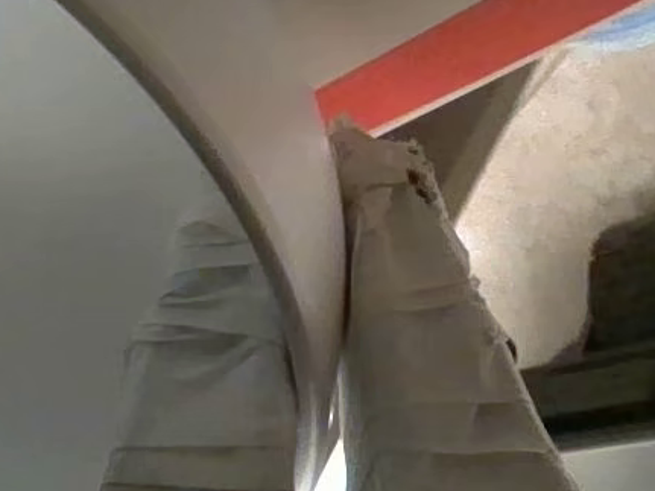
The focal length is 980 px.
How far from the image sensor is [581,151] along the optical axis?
2.324ft

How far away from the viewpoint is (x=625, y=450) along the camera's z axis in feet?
1.679

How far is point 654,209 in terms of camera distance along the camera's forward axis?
2.321 feet

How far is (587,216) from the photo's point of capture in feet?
2.410

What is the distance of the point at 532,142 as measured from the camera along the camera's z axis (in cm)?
72.5

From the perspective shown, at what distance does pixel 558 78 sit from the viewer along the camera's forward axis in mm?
688
